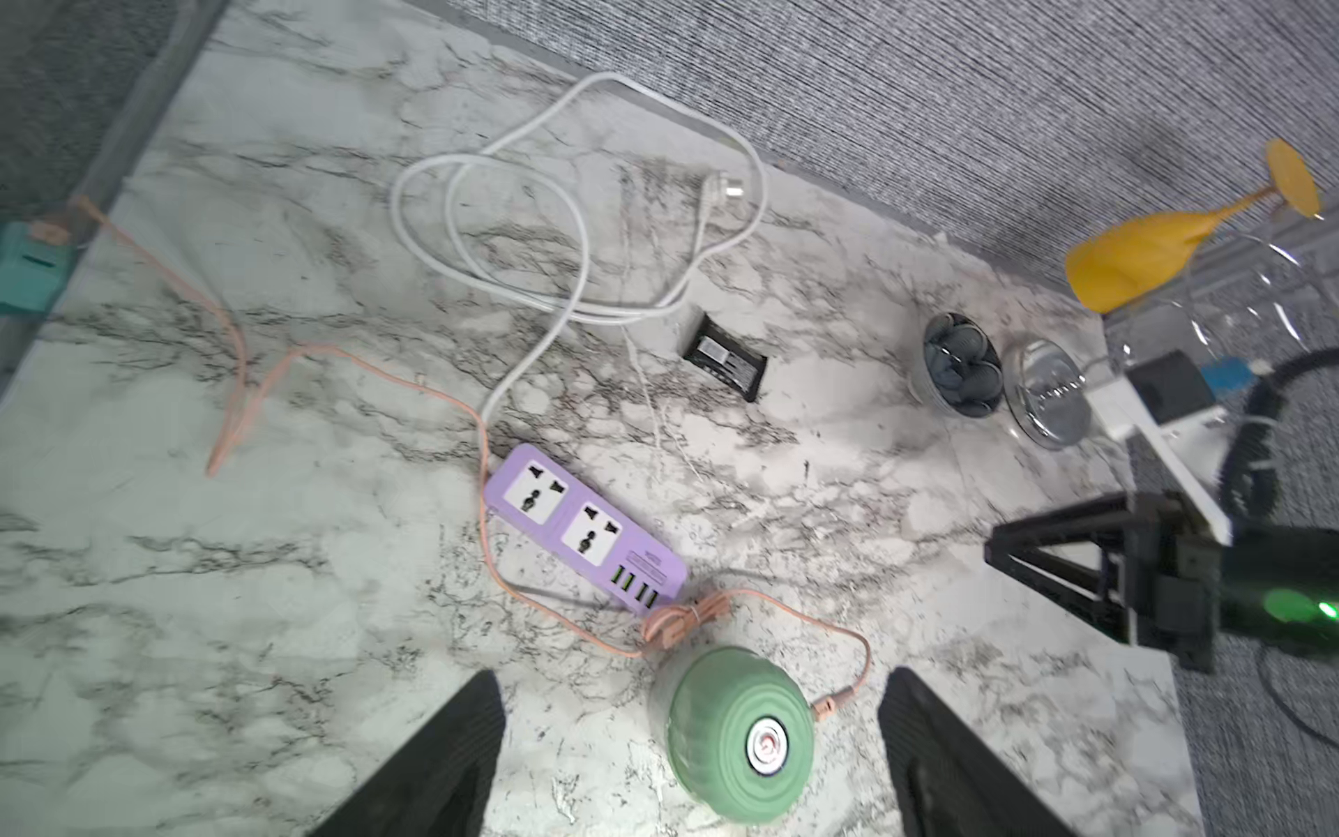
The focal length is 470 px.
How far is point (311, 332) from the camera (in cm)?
33.3
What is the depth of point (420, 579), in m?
0.319
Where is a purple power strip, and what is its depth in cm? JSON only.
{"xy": [537, 495], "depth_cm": 33.2}
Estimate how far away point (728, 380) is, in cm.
43.6
